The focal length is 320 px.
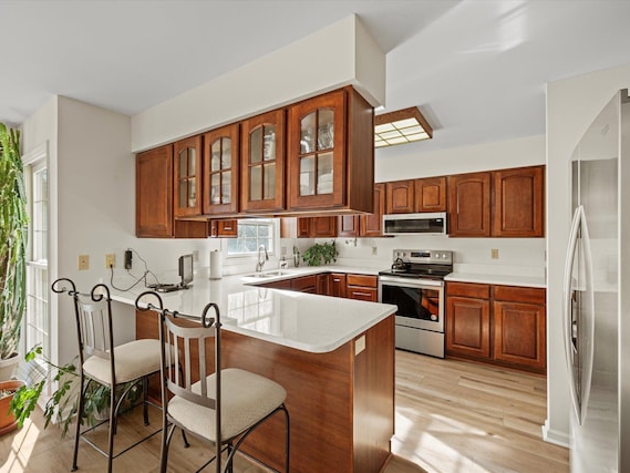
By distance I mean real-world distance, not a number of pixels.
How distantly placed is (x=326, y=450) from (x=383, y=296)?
258 cm

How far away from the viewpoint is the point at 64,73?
2033mm

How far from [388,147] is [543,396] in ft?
9.54

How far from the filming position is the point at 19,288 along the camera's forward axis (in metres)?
2.69

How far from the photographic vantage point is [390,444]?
203 cm

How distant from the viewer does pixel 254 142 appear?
2054 millimetres

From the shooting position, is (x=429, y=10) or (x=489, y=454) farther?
(x=489, y=454)

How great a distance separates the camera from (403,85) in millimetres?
2238

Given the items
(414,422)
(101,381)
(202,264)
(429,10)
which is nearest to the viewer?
(429,10)

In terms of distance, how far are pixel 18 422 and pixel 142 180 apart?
2.01 m

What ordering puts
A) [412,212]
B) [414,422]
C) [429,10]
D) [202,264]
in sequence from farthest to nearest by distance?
[412,212], [202,264], [414,422], [429,10]

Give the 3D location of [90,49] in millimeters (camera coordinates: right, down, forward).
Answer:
(-1287, -1071, 1780)

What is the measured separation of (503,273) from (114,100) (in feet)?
14.3

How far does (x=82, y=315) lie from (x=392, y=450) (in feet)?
7.18

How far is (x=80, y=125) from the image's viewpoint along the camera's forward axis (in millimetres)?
2448

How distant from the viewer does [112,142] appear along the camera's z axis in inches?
105

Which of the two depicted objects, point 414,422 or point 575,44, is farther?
point 414,422

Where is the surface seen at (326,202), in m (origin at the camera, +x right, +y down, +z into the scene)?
(0.06, -0.18, 1.70)

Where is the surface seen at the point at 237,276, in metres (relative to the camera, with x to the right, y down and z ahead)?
(-0.93, 0.48, 3.77)

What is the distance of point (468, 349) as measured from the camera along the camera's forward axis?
3.53 m

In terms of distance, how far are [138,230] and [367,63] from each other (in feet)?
7.67

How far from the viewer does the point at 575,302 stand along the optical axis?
4.00 feet
